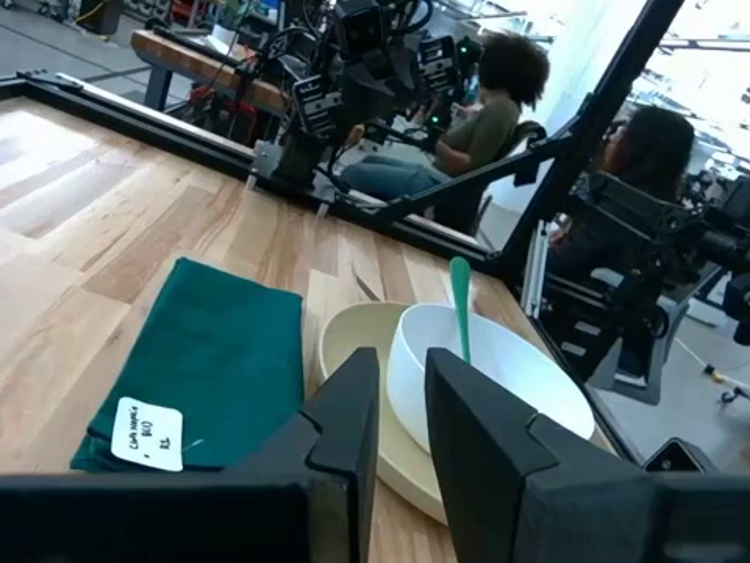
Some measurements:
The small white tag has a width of 3.3 cm.
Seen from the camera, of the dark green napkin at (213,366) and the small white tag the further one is the dark green napkin.
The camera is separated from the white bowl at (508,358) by 44.4 cm.
